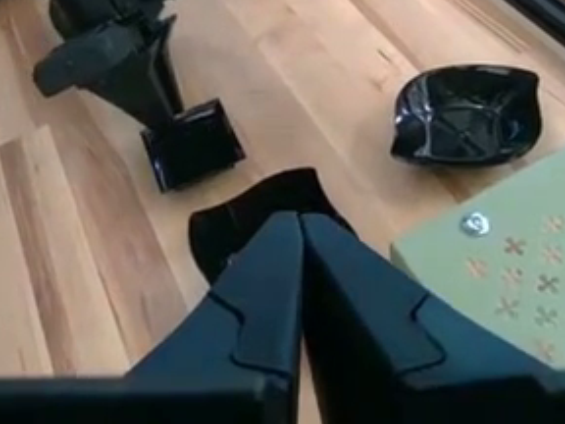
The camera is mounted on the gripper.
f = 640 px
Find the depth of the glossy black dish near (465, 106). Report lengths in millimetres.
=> 421mm
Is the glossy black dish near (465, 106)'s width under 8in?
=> yes
